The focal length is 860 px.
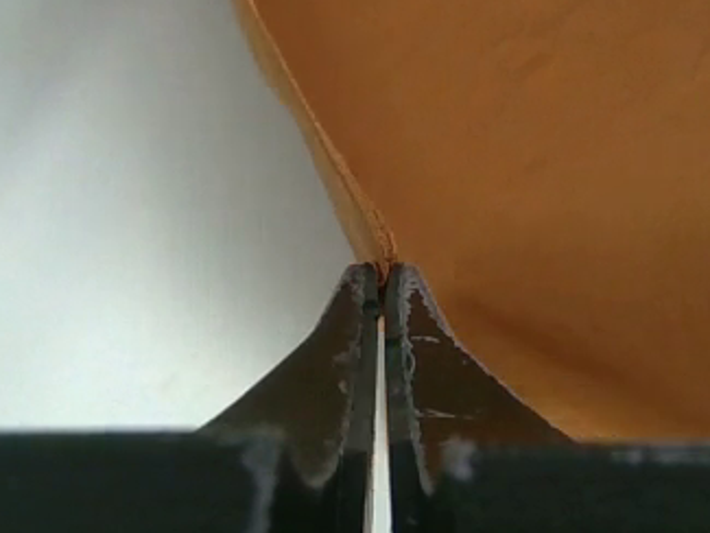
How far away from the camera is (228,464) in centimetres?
3.5

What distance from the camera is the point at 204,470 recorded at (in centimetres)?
3.4

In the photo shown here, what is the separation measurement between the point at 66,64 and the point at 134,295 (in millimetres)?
81

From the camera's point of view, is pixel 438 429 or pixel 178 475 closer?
pixel 178 475

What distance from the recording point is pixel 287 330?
336 millimetres

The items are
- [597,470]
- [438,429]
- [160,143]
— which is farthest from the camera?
[160,143]

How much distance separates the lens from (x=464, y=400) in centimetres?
8.9

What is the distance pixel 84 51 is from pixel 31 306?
8.2 centimetres

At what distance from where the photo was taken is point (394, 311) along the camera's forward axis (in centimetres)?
12.0

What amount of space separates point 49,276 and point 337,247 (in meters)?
0.111

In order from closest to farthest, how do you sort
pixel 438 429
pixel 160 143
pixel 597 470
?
1. pixel 597 470
2. pixel 438 429
3. pixel 160 143

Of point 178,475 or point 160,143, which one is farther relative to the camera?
point 160,143

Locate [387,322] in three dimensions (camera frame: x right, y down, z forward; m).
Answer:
(0.004, 0.007, 0.116)

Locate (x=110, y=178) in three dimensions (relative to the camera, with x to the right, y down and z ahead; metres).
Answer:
(-0.079, -0.029, 0.276)

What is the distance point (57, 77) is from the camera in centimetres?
25.6

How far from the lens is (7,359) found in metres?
0.275

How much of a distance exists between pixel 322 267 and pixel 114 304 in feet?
0.270

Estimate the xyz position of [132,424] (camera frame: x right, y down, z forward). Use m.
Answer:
(-0.078, 0.054, 0.309)

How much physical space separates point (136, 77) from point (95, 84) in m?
0.013

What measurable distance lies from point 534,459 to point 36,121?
251 mm

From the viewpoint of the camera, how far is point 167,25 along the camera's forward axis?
0.888 feet

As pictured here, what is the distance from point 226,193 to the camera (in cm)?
30.2

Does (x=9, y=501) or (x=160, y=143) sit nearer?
(x=9, y=501)
